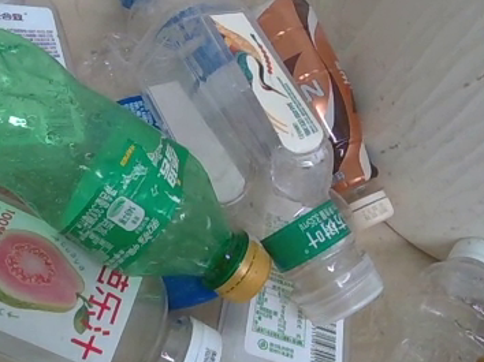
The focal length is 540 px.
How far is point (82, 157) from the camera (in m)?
0.206
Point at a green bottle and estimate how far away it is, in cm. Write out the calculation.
Location: (88, 174)
Endpoints: (52, 224), (127, 110)
Size in pixels = √((127 − 52)² + (224 − 110)²) = 136 px
Actual size ≈ 5.6 cm
Distance = focal length × actual size / size in pixels = 540 × 5.6 / 136 = 22.2 cm
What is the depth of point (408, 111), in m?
0.327
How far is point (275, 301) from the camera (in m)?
0.266
